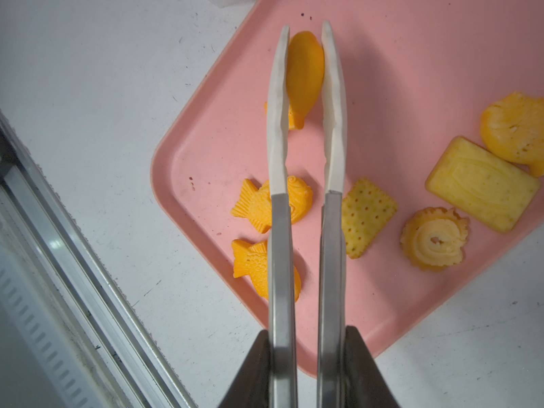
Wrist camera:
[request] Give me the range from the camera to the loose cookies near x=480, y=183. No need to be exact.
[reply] 13 cm
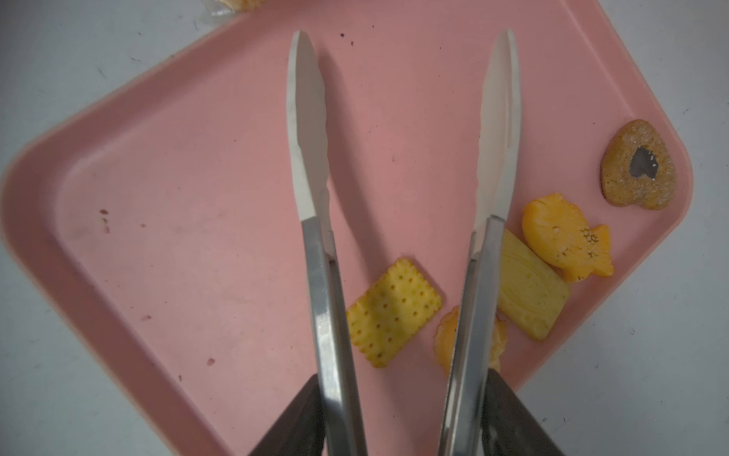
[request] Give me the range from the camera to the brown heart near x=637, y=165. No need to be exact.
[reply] 20 cm
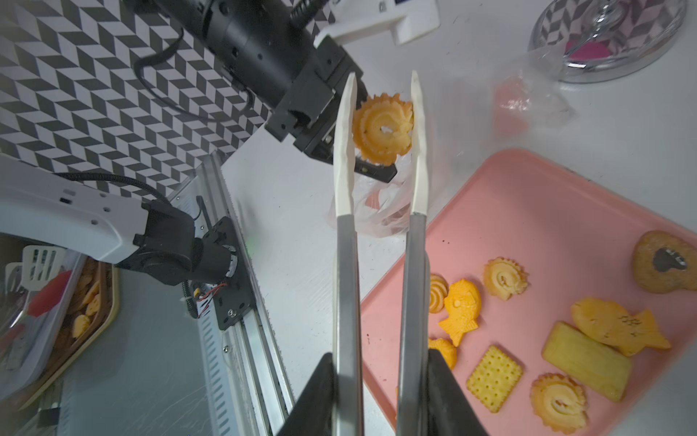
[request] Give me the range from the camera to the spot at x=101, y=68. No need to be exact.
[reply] 43 cm
